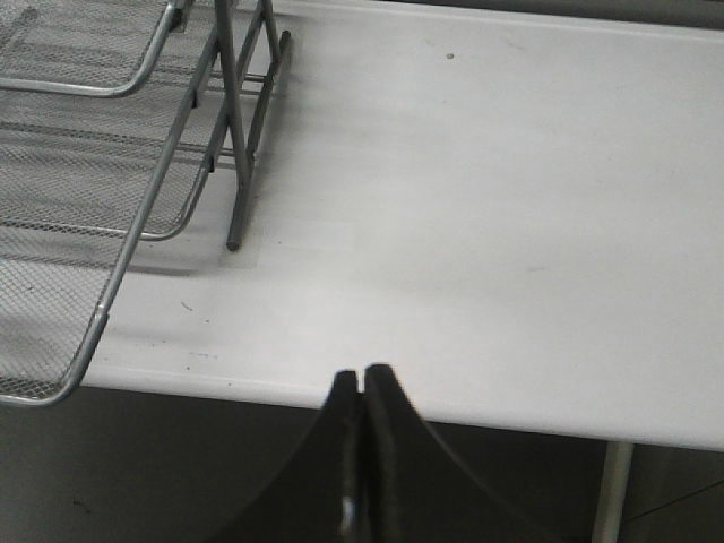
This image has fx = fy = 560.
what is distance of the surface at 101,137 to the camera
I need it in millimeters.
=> around 493 millimeters
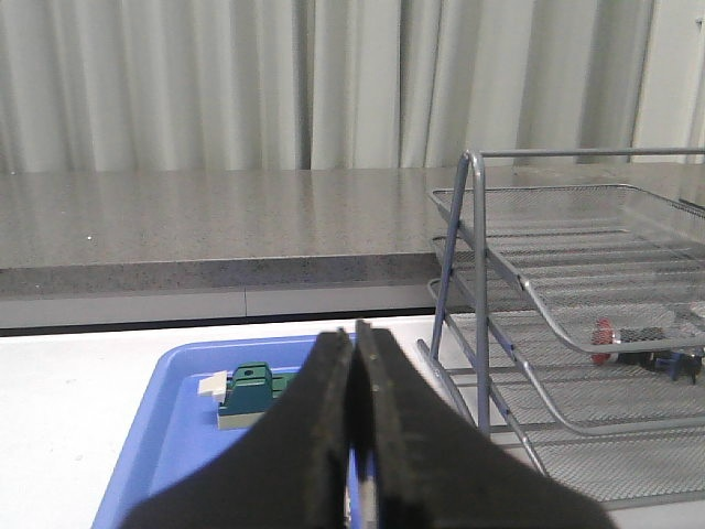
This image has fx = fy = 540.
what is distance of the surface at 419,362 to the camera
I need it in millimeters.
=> around 641 millimeters
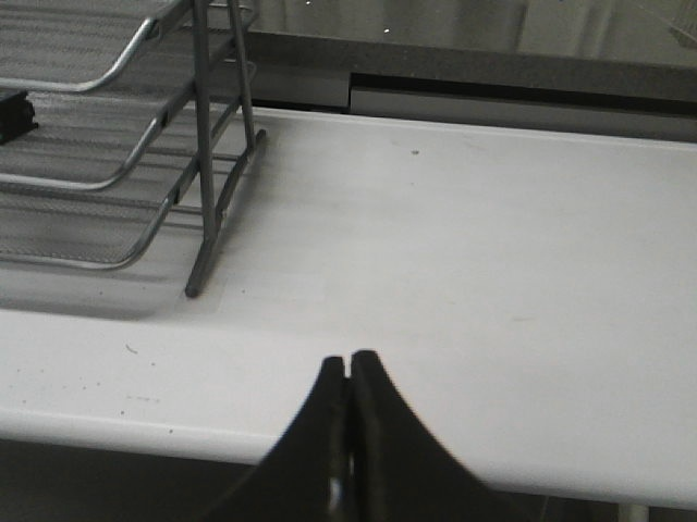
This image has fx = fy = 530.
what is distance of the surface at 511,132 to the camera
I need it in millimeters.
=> around 673 millimeters
